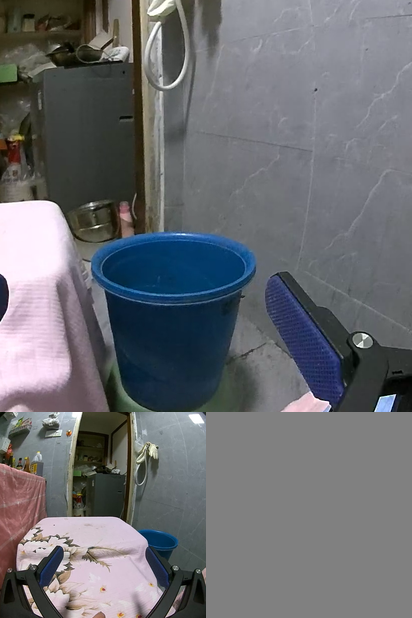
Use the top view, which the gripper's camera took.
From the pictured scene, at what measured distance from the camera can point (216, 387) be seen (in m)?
0.523

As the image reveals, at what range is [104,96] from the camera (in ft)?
4.324

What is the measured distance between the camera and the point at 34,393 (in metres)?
0.194

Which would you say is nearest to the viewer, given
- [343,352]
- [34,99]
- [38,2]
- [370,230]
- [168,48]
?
[343,352]

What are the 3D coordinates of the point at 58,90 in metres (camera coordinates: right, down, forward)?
(-0.632, -0.510, 1.174)

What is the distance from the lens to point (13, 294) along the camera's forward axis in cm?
25.6

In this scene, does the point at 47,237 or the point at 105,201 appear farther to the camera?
the point at 105,201

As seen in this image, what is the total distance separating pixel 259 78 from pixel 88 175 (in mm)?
934

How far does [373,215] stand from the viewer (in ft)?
1.895

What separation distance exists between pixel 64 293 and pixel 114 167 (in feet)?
3.957

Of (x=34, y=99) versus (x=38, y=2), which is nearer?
(x=34, y=99)

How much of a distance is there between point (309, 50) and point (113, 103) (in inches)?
39.68

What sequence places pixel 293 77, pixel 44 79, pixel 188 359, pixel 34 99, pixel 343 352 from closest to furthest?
pixel 343 352 → pixel 188 359 → pixel 293 77 → pixel 44 79 → pixel 34 99

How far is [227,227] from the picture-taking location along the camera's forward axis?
1.021 m

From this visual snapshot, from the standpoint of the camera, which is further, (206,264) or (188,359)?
(206,264)

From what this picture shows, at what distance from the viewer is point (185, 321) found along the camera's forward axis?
0.399 meters

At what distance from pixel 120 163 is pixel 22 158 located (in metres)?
0.728

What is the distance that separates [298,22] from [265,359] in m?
0.882

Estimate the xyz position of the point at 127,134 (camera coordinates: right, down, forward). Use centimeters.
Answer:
(-37.2, -34.6, 143.7)

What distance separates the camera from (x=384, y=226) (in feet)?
1.828

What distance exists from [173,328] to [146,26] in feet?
3.325

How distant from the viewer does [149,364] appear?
1.410 feet

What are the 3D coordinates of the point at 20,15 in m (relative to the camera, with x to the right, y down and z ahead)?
(-1.254, -1.374, 1.601)
